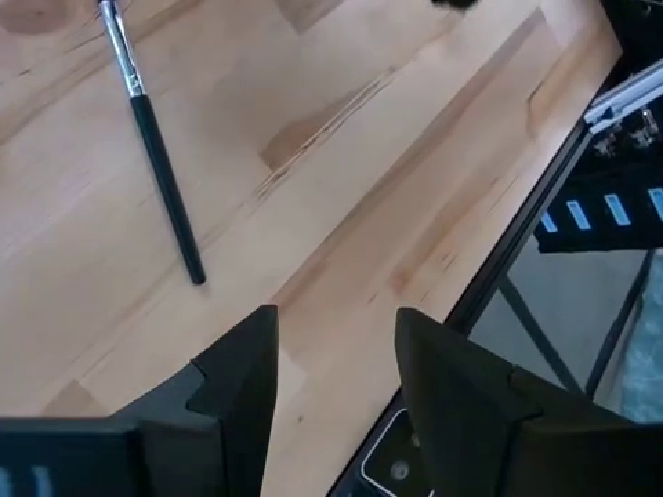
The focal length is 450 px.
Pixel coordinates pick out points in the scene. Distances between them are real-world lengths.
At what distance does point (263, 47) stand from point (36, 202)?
12.7 cm

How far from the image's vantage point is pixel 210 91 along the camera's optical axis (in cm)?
20.5

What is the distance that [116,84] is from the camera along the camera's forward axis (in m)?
0.182

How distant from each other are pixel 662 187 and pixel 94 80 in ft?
1.775

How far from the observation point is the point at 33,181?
16.5 cm

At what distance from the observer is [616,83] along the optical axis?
0.401 meters

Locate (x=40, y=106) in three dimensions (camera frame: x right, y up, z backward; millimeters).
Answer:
(-114, 55, -167)

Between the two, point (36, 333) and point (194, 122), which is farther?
point (194, 122)

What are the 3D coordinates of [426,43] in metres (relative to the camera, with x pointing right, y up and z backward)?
(0.058, 0.127, -0.281)

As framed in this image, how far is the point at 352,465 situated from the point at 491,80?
260 millimetres

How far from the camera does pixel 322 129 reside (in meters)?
0.237

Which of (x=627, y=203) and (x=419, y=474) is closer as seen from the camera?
(x=419, y=474)

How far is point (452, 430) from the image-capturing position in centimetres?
7.7

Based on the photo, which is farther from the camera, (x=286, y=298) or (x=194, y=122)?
(x=286, y=298)

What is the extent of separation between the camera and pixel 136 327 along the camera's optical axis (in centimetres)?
18.2

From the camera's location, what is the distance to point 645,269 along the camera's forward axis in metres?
1.667

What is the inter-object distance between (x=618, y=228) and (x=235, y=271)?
0.507 metres
